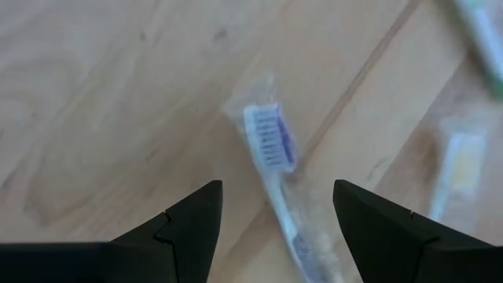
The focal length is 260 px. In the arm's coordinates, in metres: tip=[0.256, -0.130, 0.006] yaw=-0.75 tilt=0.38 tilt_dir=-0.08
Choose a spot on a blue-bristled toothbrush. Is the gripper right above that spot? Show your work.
Blue-bristled toothbrush: pixel (268, 134)
Where the gripper would land: (269, 182)
Offset right in the image ≈ -0.001 m
Offset up in the image ≈ 0.023 m
Image right, in the arm's axes = (cos(yaw), sin(yaw)) = (cos(-0.75), sin(-0.75)) = (0.732, -0.682)
Image up, in the arm's axes = (-sin(yaw), cos(yaw)) = (0.682, 0.732)
Move = offset right × image right + offset up × image up = -0.001 × (0.732, -0.682) + 0.023 × (0.682, 0.732) = (0.015, 0.018) m
Target = tip + move = (0.256, -0.130) + (0.015, 0.018) = (0.271, -0.112) m
Length of the move = √(0.015² + 0.018²) = 0.023 m
Lined up (within 0.02 m)? 0.023 ≥ 0.02, so no
